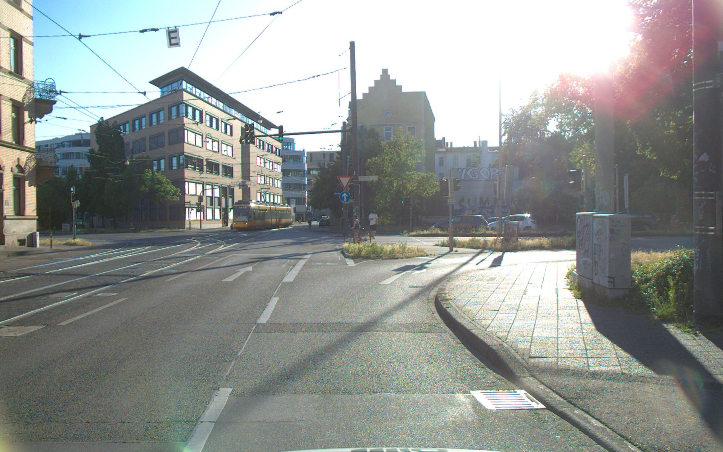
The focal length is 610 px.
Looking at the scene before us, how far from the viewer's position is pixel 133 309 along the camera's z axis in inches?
405

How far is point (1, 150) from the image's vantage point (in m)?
29.6

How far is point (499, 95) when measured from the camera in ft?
133

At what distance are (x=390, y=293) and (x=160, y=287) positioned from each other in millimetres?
5067

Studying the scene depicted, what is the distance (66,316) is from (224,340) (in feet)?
11.6

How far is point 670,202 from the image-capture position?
54.9 m

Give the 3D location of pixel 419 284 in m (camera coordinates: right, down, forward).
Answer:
(1.23, 1.39, 14.31)

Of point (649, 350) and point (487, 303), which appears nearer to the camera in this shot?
point (649, 350)

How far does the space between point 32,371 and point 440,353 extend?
172 inches

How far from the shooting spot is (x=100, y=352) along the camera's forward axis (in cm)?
703

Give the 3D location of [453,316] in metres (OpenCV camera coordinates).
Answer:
(1.33, 1.39, 9.43)

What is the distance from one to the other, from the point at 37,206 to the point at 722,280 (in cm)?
3446

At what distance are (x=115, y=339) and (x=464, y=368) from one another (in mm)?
4436

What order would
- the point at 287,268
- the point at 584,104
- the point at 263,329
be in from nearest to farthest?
the point at 263,329
the point at 287,268
the point at 584,104

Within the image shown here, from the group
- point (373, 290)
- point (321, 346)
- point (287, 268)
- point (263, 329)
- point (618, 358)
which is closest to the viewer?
point (618, 358)

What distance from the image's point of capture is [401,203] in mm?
58644

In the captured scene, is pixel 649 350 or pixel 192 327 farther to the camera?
pixel 192 327

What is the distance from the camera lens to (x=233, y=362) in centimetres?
662

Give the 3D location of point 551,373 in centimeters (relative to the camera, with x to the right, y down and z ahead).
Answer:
(180, 141, 593)

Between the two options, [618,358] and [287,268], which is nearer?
[618,358]

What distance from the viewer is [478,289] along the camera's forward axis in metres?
12.4

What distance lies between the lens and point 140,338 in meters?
7.80

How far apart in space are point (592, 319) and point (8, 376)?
698 cm
